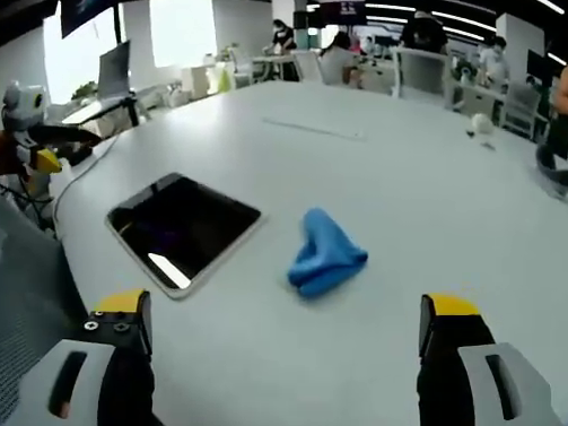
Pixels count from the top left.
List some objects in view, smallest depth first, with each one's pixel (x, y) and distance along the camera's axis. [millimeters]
blue cloth: [326, 259]; 214 mm
black tablet: [176, 227]; 301 mm
black monitor: [113, 78]; 795 mm
white office chair: [425, 76]; 1251 mm
white office chair: [307, 62]; 1991 mm
white office chair: [243, 64]; 3483 mm

